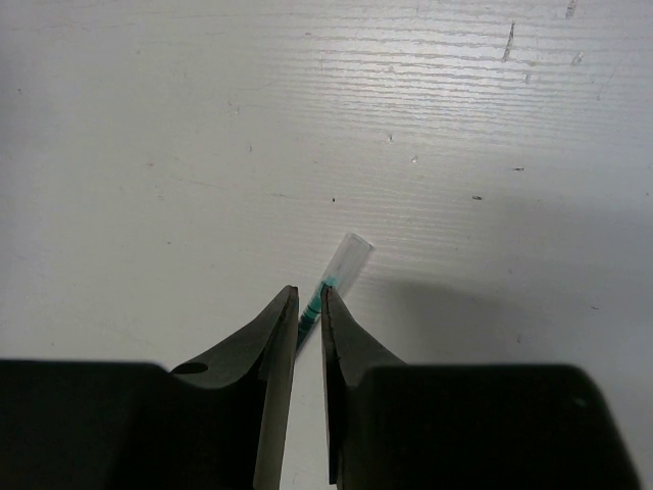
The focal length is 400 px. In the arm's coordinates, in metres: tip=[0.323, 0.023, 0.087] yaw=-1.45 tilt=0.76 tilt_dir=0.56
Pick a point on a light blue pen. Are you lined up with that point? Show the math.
Light blue pen: at (350, 257)
Going straight down, the gripper lands at: (366, 255)
Gap right in the image ≈ -0.009 m
Gap up in the image ≈ -0.002 m
Image right, in the arm's axes = (cos(yaw), sin(yaw)) = (cos(-1.45), sin(-1.45)) = (0.121, -0.993)
Image up, in the arm's axes = (-sin(yaw), cos(yaw)) = (0.993, 0.121)
Move = gap right × image right + gap up × image up = -0.009 × (0.121, -0.993) + (-0.002) × (0.993, 0.121) = (-0.003, 0.009) m
New position = tip + move = (0.323, 0.023) + (-0.003, 0.009) = (0.320, 0.032) m
Length of the move = √((-0.003)² + 0.009²) = 0.009 m
Lined up (within 0.02 m)? 0.009 < 0.02, so yes
